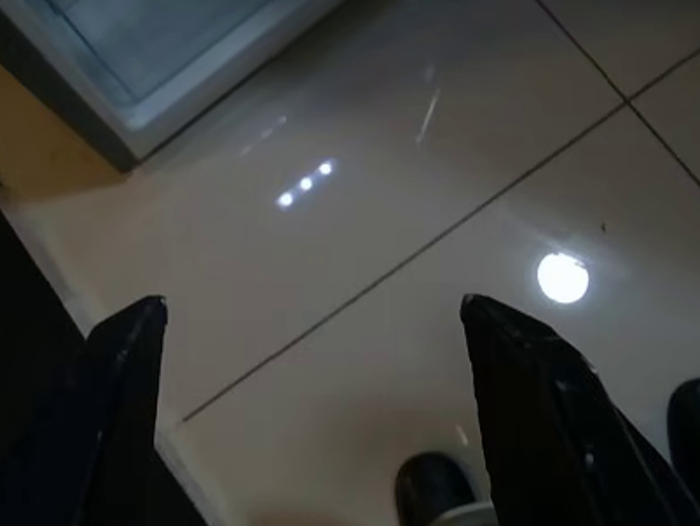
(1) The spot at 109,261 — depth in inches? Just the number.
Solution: 28.3
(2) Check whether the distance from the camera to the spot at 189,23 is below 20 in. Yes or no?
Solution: No
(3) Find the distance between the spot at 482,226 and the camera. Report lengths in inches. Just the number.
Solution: 28.5
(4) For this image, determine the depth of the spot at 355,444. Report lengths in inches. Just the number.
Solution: 27.2
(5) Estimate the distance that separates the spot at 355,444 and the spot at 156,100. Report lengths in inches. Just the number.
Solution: 15.0
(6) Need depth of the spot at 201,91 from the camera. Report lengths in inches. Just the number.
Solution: 27.1
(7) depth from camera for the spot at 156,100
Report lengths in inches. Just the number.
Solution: 26.0
